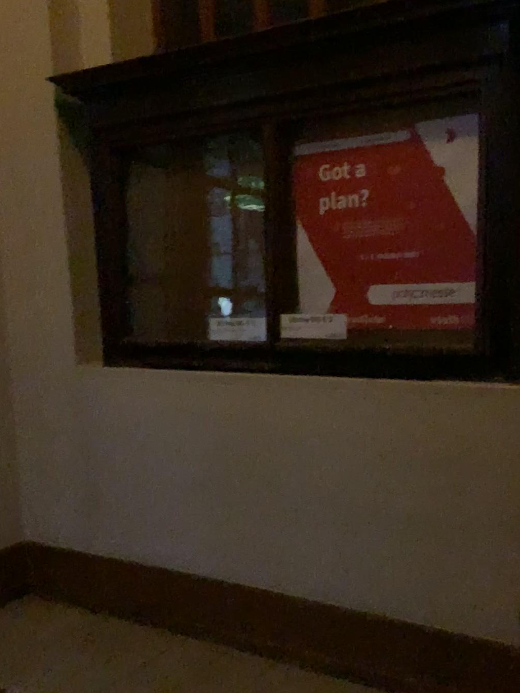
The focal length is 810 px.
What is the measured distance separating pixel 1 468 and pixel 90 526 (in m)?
0.46

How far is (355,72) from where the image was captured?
96.9 inches

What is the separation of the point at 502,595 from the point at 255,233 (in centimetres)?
141

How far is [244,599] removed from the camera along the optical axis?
9.39 feet

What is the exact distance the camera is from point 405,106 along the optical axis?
7.91ft

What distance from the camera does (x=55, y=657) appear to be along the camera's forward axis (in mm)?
2838

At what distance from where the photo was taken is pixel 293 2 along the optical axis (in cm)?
315

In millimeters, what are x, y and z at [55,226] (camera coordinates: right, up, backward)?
(-806, 475, -3254)

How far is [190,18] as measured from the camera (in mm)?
3253

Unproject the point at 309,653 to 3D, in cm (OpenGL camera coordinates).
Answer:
(16, -101, -268)

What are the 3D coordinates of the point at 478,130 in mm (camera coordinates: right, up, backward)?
(624, 618, -2300)

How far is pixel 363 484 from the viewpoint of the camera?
255 centimetres

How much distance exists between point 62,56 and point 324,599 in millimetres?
2206

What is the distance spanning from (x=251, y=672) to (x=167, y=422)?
3.00 feet

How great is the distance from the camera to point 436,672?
243 cm

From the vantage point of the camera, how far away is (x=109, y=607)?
320 centimetres

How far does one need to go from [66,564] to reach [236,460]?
99cm
